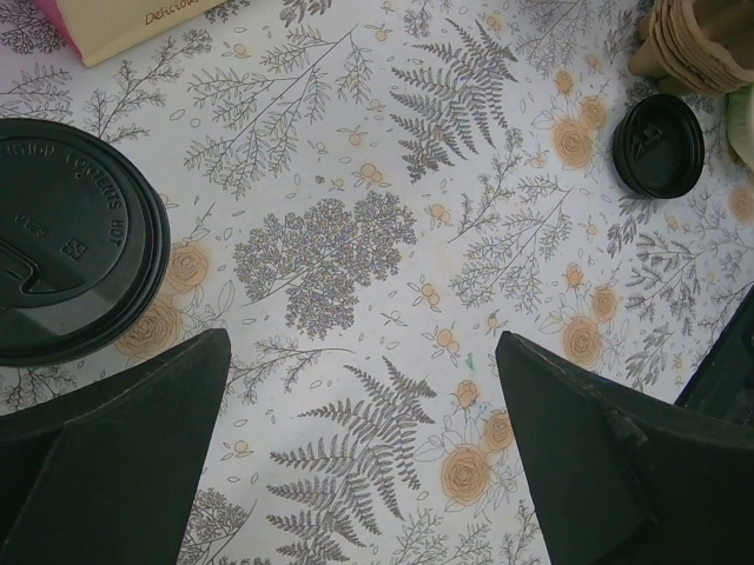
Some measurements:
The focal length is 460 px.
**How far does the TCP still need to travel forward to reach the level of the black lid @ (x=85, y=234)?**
About 1.4 in.

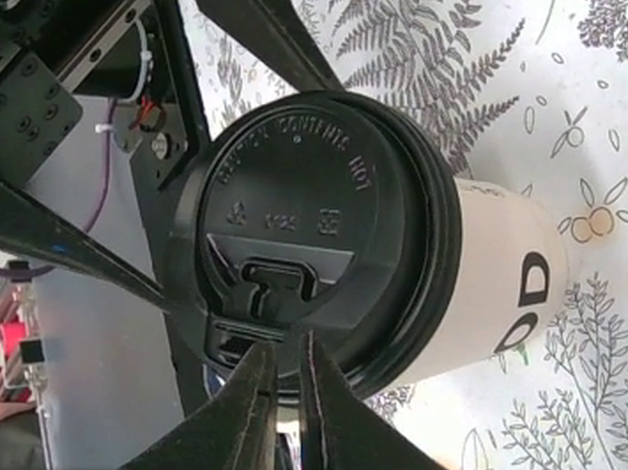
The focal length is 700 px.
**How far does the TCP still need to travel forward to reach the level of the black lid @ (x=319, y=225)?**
About 1.6 in.

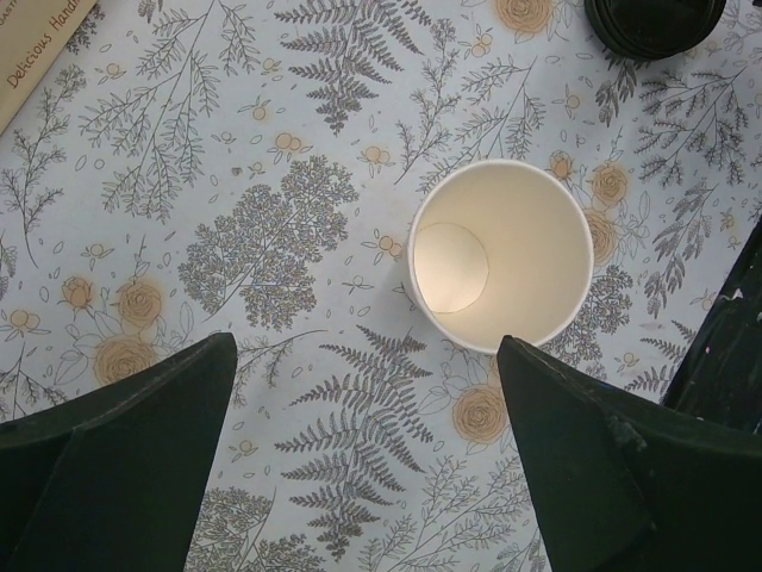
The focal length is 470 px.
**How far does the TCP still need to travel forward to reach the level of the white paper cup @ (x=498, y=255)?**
About 5.1 in.

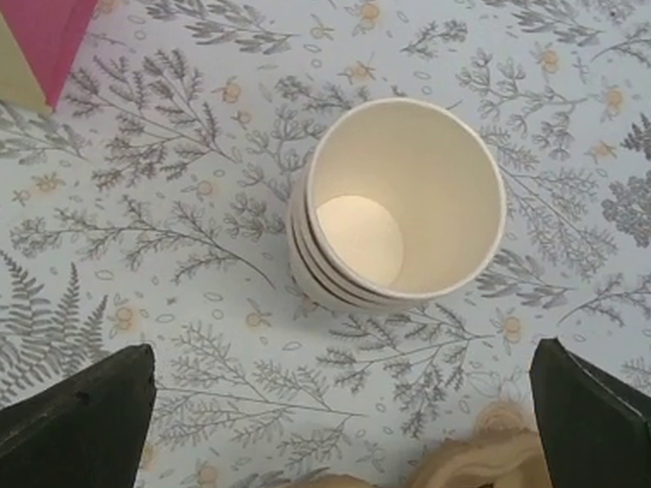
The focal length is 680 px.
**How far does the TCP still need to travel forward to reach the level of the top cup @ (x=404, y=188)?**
About 7.4 in.

